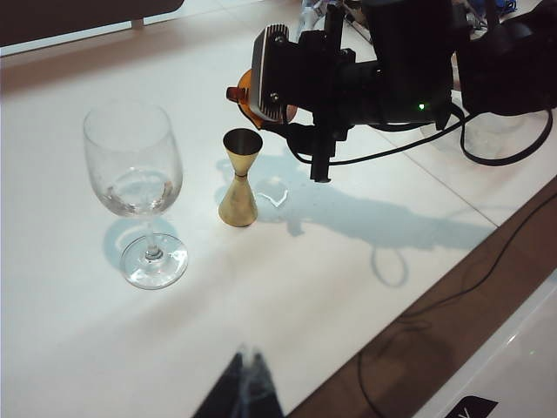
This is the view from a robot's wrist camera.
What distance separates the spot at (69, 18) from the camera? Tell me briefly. Roughly 65.6 centimetres from the viewpoint.
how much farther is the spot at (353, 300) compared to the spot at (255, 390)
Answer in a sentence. The spot at (353, 300) is farther by 7.7 centimetres.
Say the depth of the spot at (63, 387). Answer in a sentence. It's roughly 36.8 centimetres from the lens.
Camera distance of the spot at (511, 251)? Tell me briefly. 141.9 centimetres.
